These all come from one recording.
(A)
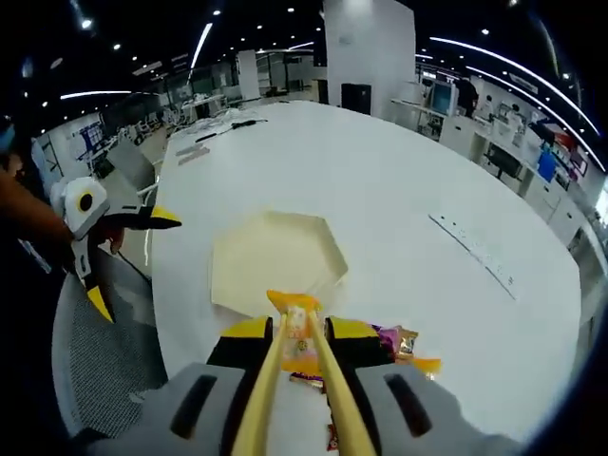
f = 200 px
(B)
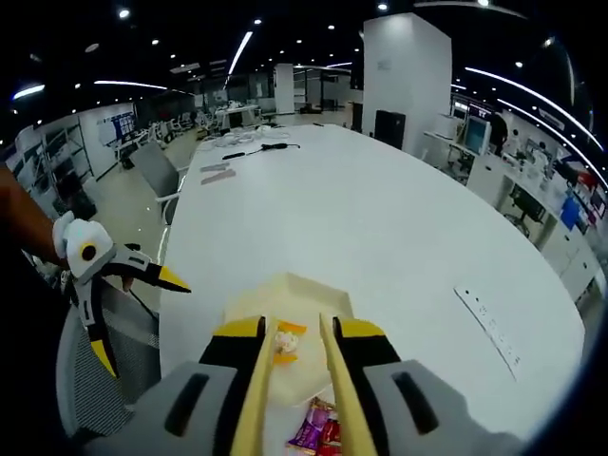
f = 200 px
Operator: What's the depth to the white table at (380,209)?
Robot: 21.5 inches
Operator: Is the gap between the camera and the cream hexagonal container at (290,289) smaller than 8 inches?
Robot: No
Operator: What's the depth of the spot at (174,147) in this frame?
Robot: 167.5 inches
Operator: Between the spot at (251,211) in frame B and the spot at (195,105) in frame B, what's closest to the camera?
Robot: The spot at (251,211) in frame B
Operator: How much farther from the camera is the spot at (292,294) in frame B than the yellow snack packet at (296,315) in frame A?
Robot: 8.2 inches
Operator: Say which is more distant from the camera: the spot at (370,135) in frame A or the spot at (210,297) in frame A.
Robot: The spot at (370,135) in frame A
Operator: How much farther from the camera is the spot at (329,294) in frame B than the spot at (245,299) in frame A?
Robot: 1.6 inches
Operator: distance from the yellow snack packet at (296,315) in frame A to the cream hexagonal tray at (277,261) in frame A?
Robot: 7.7 inches
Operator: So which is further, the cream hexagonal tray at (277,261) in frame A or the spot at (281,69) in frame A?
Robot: The spot at (281,69) in frame A
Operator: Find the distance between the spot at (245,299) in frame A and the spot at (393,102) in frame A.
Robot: 109.5 inches
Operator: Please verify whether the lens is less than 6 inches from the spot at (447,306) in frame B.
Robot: No
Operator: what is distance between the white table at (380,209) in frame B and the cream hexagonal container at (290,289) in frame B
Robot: 14.3 inches
